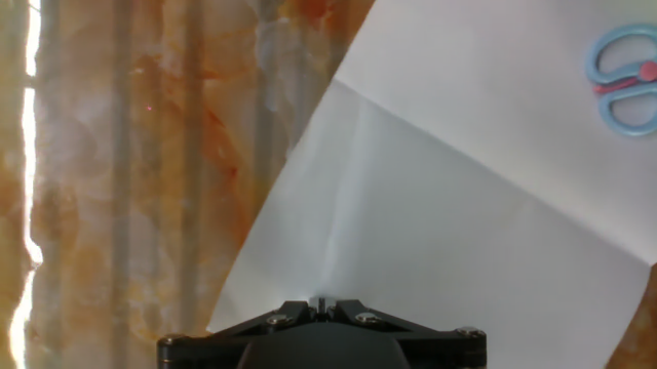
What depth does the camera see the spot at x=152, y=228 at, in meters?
0.265 m.
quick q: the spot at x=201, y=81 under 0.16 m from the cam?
Nope
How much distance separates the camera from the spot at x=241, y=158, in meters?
The camera is 0.261 m from the spot at x=241, y=158.
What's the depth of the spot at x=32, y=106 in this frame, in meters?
It's 0.257 m away.
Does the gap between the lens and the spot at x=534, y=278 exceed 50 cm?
Nope
